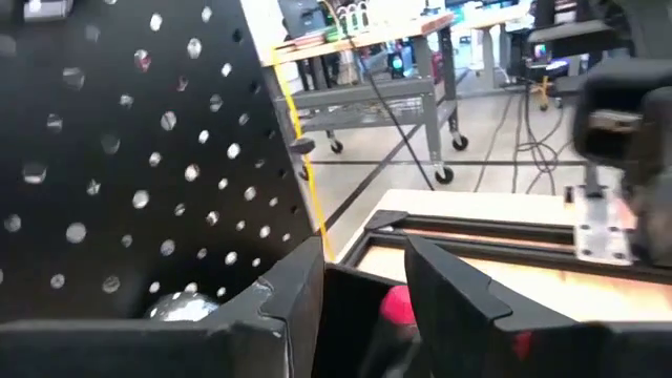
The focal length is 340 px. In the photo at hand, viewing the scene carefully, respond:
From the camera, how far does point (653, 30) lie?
375 mm

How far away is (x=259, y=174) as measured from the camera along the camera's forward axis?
0.189 metres

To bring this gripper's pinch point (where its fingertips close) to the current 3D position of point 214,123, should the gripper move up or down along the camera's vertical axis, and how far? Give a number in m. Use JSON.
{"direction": "up", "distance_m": 0.053}

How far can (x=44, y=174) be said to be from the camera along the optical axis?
116 millimetres

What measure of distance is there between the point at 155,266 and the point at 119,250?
0.017 meters

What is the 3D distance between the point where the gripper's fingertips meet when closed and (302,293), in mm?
45

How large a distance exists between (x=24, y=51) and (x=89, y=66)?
1.7 cm

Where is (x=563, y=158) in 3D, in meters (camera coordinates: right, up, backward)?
(1.455, 0.223, -2.185)

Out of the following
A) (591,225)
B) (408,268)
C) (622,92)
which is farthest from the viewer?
(591,225)

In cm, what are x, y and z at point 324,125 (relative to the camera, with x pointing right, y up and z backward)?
(-11.7, 56.9, -290.0)

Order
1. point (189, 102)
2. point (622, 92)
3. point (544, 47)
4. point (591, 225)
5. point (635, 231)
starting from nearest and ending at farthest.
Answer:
point (189, 102) < point (622, 92) < point (635, 231) < point (591, 225) < point (544, 47)

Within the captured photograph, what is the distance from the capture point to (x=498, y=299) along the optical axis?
6.5cm

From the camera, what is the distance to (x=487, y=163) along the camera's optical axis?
235.7 cm

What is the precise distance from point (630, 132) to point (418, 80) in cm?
203.8

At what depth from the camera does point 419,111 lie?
2.245 metres

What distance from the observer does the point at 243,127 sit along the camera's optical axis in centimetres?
17.7

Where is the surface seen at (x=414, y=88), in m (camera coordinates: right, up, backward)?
(0.469, 0.645, -2.112)

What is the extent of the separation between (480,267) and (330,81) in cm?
292.3

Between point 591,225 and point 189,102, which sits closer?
point 189,102

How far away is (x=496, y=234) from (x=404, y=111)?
6.334ft

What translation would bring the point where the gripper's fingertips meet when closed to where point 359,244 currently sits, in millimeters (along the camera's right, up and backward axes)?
(24, -64, -440)

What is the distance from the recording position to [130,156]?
0.137 m

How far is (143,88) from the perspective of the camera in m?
0.138

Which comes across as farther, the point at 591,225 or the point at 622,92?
the point at 591,225

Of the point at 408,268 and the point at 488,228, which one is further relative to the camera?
the point at 488,228

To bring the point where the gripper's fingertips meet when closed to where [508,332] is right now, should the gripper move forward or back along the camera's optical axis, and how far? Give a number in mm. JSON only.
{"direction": "back", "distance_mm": 55}

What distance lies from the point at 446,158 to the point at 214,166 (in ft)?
8.571
